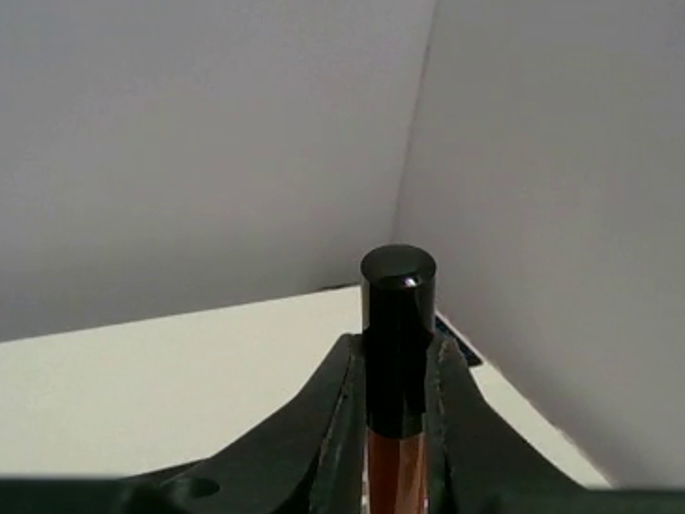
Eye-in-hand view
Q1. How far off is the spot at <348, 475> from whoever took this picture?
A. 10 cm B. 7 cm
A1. A

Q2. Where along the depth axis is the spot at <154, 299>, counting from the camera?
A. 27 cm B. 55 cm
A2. B

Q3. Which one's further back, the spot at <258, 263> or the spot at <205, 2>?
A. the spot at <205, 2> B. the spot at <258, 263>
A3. B

